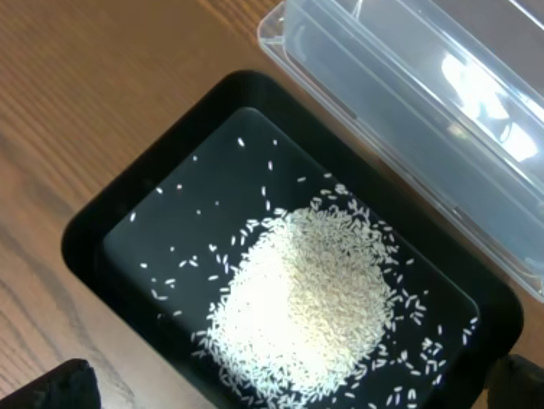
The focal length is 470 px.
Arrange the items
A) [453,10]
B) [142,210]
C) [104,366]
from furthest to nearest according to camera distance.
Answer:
[453,10] → [142,210] → [104,366]

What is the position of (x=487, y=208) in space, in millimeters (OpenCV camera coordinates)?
(154, 3, 329)

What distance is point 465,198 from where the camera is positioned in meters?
0.34

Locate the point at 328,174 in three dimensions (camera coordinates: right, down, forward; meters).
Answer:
(0.044, -0.023, 0.364)

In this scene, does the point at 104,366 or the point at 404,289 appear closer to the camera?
the point at 104,366

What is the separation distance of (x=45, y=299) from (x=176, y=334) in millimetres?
94

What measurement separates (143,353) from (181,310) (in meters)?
0.04

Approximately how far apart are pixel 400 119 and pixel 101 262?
9.18 inches

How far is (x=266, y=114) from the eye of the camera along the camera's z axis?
14.57 inches

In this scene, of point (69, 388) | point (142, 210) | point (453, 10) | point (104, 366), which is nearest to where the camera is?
point (69, 388)

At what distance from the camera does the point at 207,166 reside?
14.07 inches

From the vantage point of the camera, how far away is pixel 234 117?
1.211 ft

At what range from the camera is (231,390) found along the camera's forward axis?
31.9cm

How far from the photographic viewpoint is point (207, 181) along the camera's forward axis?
0.35 metres

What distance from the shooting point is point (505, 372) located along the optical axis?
8.7 centimetres

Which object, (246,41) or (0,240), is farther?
(246,41)

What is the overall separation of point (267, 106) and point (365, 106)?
7.5cm

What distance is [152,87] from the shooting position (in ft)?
1.23

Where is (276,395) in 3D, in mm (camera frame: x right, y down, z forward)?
(3, 132, 320)

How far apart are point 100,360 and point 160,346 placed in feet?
0.14

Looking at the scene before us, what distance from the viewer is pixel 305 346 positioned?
330 mm

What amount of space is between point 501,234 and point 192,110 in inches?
9.68

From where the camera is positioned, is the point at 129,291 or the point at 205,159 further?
the point at 205,159
